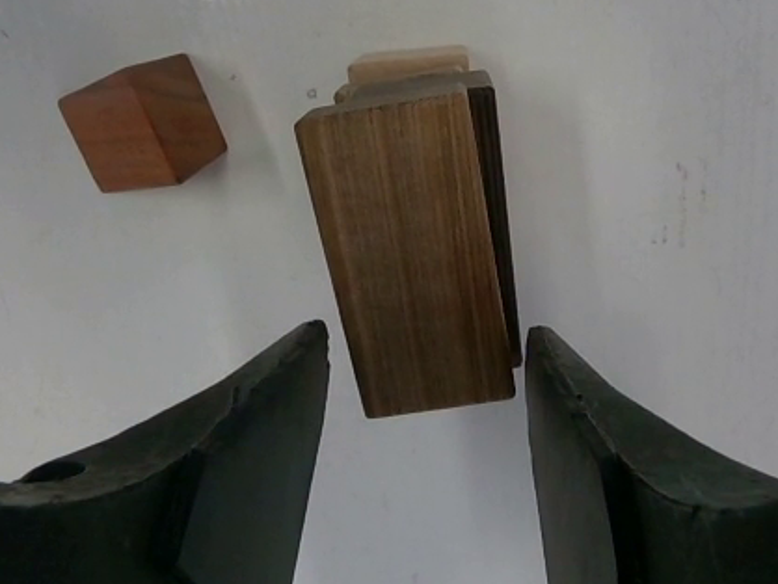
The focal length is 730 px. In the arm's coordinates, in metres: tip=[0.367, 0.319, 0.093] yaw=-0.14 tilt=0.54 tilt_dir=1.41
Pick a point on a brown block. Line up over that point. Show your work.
Brown block: at (144, 127)
Going straight down, the gripper lands at: (424, 339)
Offset right in the picture: about -0.068 m
Offset up in the picture: about 0.037 m
Picture right, in the arm's axes = (cos(yaw), sin(yaw)) = (cos(-0.14), sin(-0.14)) = (0.990, -0.140)
Picture up, in the arm's axes = (-sin(yaw), cos(yaw)) = (0.140, 0.990)
Move = offset right * picture right + offset up * picture up = -0.068 * (0.990, -0.140) + 0.037 * (0.140, 0.990) = (-0.062, 0.046) m
Target = tip + move = (0.367, 0.319) + (-0.062, 0.046) = (0.305, 0.365) m
Distance to move = sqrt((-0.062)^2 + 0.046^2) = 0.077 m
Lined up already (within 0.02 m)? 0.077 >= 0.02, so no
